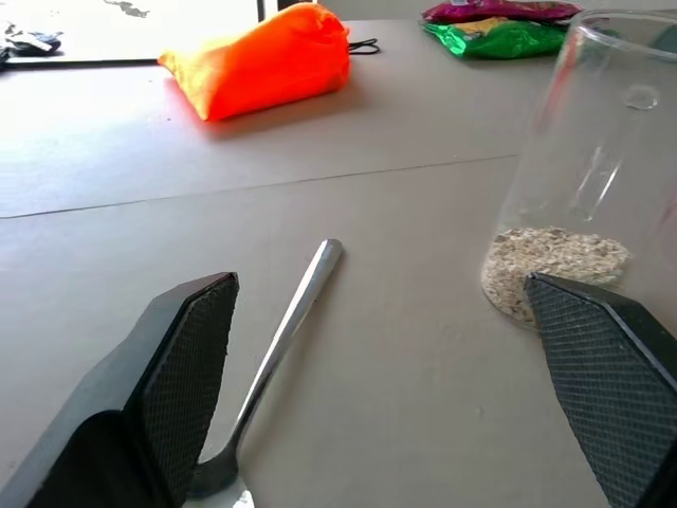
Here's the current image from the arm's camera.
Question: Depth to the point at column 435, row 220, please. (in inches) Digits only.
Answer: 10.3

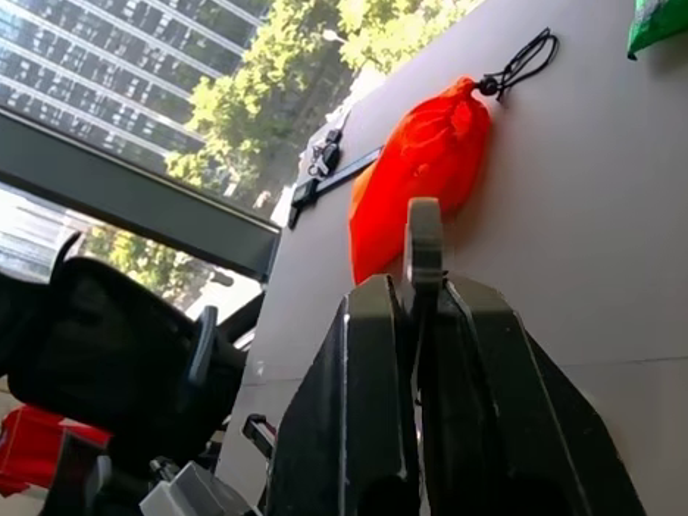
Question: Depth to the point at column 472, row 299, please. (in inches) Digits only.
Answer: 3.2

